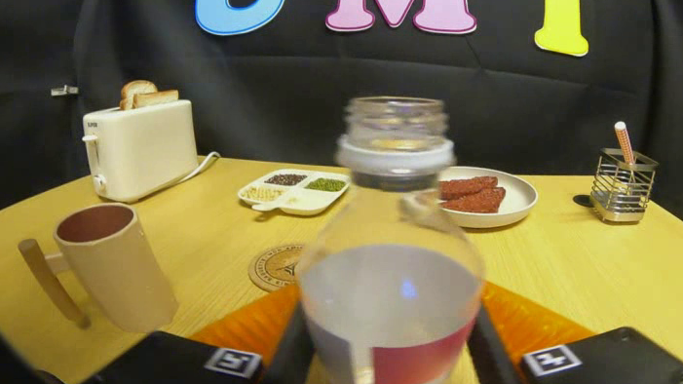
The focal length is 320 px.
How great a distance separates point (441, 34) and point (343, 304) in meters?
0.676

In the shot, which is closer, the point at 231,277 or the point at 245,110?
the point at 231,277

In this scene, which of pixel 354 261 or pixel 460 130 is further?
pixel 460 130

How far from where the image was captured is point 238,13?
2.119ft

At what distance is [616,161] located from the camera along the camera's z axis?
29.2cm

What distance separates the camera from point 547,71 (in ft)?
1.826

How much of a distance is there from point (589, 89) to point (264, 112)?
0.789 m

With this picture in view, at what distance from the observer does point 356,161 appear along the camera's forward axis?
9.3cm

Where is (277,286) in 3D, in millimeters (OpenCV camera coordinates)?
(-56, 92, 257)

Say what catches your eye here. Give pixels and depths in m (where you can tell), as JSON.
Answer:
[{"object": "bottle", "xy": [390, 274], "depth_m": 0.093}, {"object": "white toaster", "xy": [139, 149], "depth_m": 0.457}, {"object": "orange mat", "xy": [534, 318], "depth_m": 0.097}, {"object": "white plate", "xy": [518, 200], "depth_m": 0.397}, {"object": "cup", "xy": [115, 264]}, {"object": "white divided tray", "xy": [294, 191], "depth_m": 0.464}]

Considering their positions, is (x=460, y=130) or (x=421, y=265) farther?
(x=460, y=130)

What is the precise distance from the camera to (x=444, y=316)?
0.091m

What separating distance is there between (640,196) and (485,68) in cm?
45.3

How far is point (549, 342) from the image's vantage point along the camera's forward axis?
7.9cm

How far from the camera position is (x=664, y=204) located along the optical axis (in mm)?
503

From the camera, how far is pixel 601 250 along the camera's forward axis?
26.3cm

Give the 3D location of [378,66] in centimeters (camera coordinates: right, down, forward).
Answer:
(7.4, -30.7, 63.4)

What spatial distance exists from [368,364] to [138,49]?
1.054 meters
